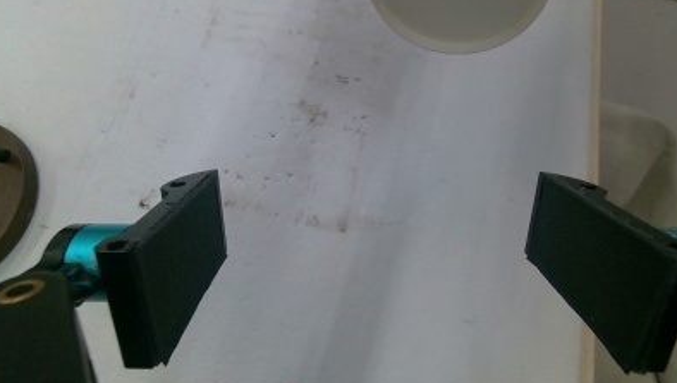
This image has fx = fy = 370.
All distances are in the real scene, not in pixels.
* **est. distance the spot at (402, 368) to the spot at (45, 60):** 30cm
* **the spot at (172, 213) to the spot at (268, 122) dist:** 16cm
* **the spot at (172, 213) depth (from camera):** 8cm
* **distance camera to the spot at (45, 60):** 25cm
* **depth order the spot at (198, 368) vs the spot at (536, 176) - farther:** the spot at (536, 176)
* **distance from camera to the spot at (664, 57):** 107cm
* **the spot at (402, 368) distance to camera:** 20cm
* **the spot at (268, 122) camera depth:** 24cm
